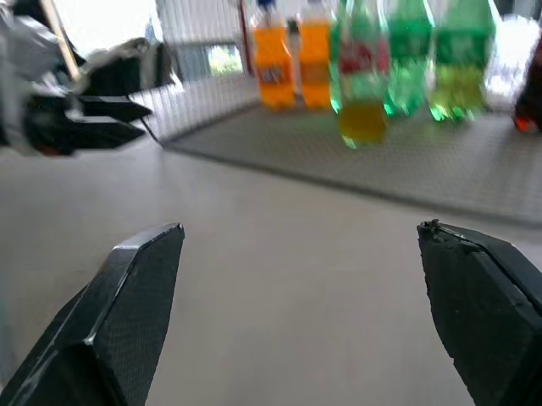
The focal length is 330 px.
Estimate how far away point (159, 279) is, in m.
0.083
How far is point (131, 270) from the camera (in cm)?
6.9
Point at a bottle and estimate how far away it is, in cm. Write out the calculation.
Pixel: (272, 55)
Edge pixels: (254, 55), (289, 52)
Span in the image = √((289 - 254)² + (55 - 52)²) = 35 px
Actual span ≈ 5.4 cm
Depth = focal length × actual span / span in the image = 330 × 5.4 / 35 = 50.9 cm
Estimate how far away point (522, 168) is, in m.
0.297
